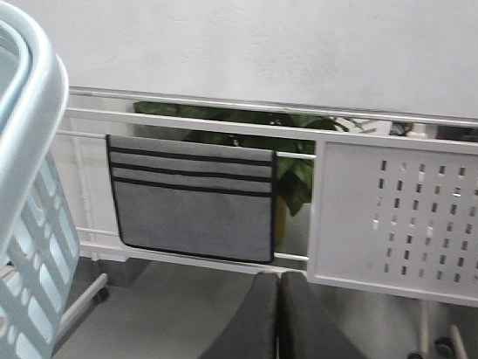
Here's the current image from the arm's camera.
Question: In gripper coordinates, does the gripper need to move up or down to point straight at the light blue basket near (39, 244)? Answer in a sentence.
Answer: The gripper should go down.

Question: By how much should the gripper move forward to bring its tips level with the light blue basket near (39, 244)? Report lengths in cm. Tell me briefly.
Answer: 9.3 cm in the pointing direction.

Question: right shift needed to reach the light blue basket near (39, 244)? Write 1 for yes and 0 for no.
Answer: 0

